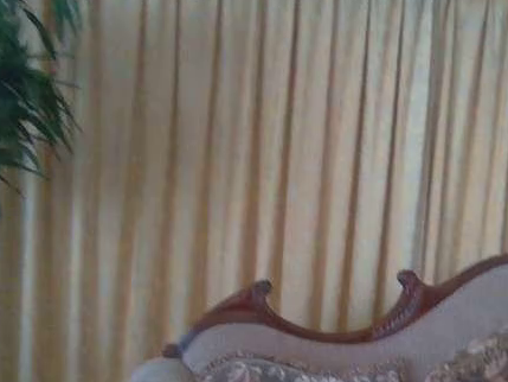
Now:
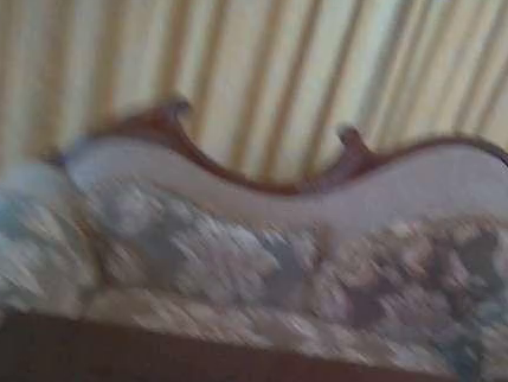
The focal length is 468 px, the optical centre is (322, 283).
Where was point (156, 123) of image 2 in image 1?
[244, 304]
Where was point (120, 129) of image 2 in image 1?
[219, 317]
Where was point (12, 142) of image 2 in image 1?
[132, 347]
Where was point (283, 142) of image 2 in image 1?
[351, 297]
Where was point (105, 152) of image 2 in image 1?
[210, 337]
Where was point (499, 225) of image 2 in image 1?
out of view
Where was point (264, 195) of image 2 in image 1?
[345, 345]
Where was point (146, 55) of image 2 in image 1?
[228, 254]
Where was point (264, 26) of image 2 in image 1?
[317, 210]
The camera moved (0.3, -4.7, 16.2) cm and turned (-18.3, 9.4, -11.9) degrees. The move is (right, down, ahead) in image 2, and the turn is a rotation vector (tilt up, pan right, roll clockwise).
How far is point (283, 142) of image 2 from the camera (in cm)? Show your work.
Same point in image 1: (351, 297)
Lens distortion: small
Without the rotation = (351, 297) rotated by (18.3, -9.4, 11.9) degrees = (286, 142)
Parallax in x = 286 - 283 = 3 px, too small to triangulate
Estimated depth: about 206.1 cm
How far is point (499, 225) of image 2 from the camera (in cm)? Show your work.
Same point in image 1: out of view, so can't triangulate
Estimated depth: about 157.3 cm
